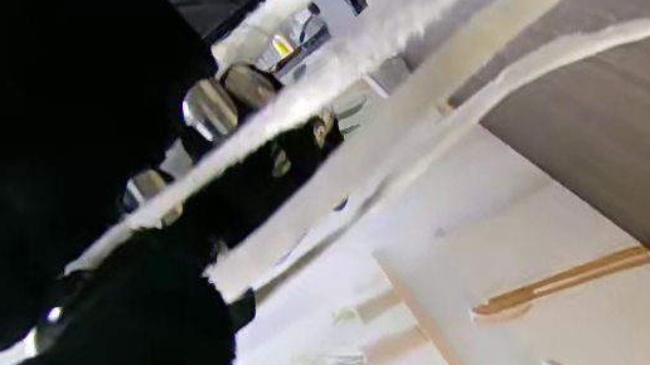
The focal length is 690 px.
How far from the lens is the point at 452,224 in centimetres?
57.2

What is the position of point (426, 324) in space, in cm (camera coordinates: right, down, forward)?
(7.3, 10.2, 48.4)

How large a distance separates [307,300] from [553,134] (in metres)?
0.239

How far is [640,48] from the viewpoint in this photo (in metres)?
0.326

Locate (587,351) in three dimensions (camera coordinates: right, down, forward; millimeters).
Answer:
(161, 103, 395)

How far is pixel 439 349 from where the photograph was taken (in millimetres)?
457

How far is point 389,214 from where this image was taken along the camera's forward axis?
62.5 cm

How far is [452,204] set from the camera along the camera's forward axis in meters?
0.595

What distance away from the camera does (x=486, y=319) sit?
45.9 cm

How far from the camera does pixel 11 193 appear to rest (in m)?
0.191

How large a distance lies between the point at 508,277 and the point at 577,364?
105 millimetres

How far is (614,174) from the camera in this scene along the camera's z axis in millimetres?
441

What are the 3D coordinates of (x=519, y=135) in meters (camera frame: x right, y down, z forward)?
(0.168, -0.041, 0.589)

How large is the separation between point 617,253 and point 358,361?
201 mm

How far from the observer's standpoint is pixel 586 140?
451 mm
